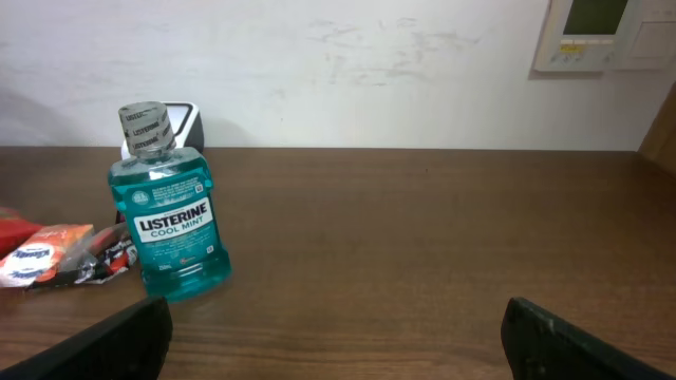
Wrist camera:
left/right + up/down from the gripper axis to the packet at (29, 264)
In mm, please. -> Left 271 mm, then down 114 mm.
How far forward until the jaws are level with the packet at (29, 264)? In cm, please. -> About 17 cm.
